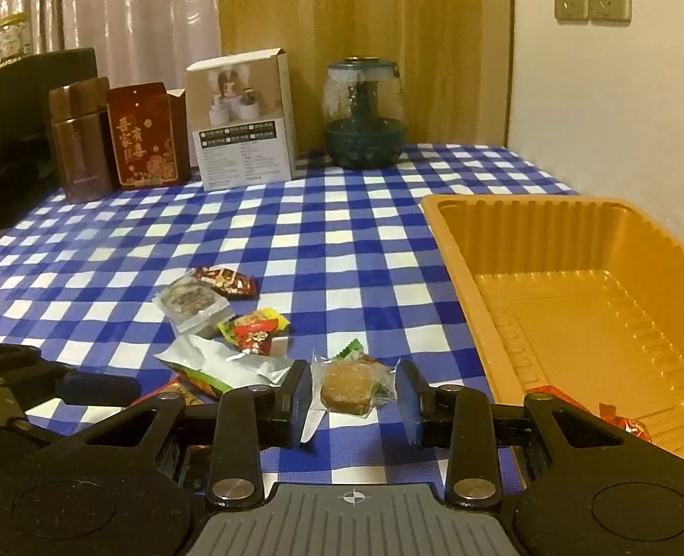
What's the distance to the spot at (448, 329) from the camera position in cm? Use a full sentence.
Measured from the camera, the spot at (448, 329) is 28.6 centimeters away.

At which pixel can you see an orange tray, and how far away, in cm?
(456, 271), 23.0 centimeters

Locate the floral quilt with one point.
I don't see any floral quilt in this image.

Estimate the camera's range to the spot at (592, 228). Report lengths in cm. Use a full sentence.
The camera depth at the spot at (592, 228) is 32.4 centimeters.

